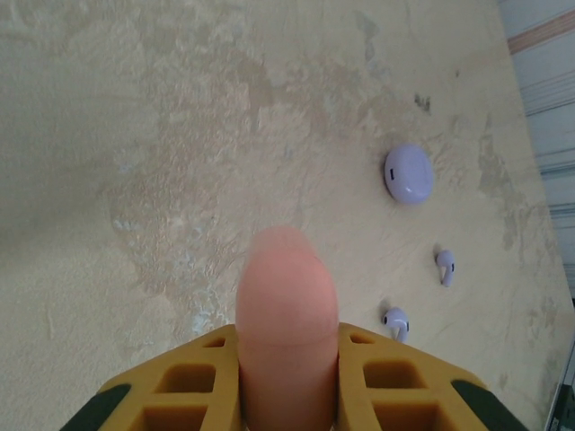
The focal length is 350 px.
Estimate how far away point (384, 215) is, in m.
0.277
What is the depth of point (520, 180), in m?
0.498
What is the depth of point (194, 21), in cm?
18.8
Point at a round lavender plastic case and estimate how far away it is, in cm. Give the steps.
Position in the image: (408, 168)
Opposite edges: (406, 144), (410, 204)
Span in the image = √((410 - 406)² + (204 - 144)²) = 60 px
Physical span ≈ 4.8 cm
Depth = focal length · physical span / span in the image = 350 · 4.8 / 60 = 28.0 cm
